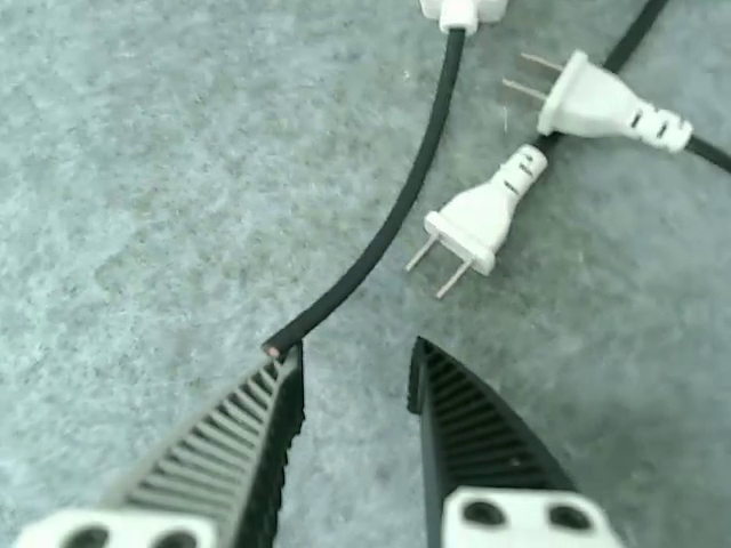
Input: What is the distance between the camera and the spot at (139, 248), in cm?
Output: Looks like 18.2 cm.
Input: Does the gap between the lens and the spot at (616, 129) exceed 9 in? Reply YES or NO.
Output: NO
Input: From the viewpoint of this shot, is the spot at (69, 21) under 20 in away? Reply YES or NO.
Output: YES
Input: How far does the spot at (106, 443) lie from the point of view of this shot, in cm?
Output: About 17.0 cm from the camera.
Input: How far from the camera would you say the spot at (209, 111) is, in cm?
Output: 18.9 cm from the camera.
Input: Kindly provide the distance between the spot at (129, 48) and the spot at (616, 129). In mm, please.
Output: Around 177 mm.
